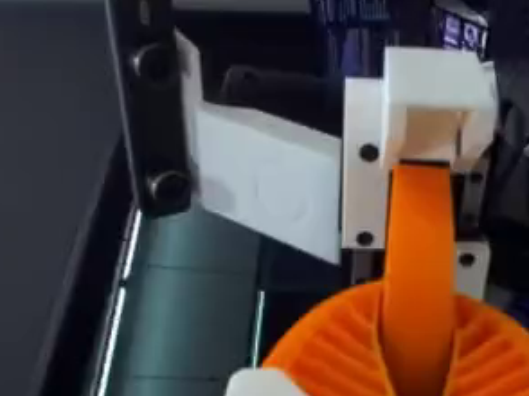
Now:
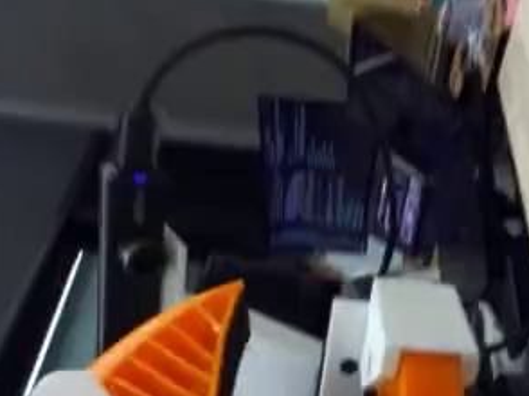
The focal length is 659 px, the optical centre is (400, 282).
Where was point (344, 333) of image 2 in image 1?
[360, 116]
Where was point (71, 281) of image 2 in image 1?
hidden
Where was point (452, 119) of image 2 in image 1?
out of view
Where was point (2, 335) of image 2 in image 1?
[89, 221]
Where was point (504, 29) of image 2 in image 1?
out of view
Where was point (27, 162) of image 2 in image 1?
[86, 49]
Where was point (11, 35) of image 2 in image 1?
out of view
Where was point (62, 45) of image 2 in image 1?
out of view
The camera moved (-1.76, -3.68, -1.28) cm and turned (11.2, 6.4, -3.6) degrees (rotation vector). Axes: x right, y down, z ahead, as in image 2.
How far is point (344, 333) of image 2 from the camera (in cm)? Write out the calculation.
Match in image 1: (360, 116)
Lens distortion: small
Without the rotation = (360, 116) rotated by (-11.2, -6.4, 3.6) degrees = (294, 243)
Shift in y = 243 - 333 = -90 px
Pixels from centre = 243 - 282 = -39 px
Depth = (focal length * move down - pixels from centre * move ahead) / shift = (659 * (-3.68) - (-39) * (-1.28)) / (-90) = (-2425.12 - 49.92) / (-90) = -2475.04 / (-90) = 27.5 cm
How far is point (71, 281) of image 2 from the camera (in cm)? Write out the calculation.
Match in image 1: hidden, so can't triangulate
Depth by eye ~ 362.2 cm
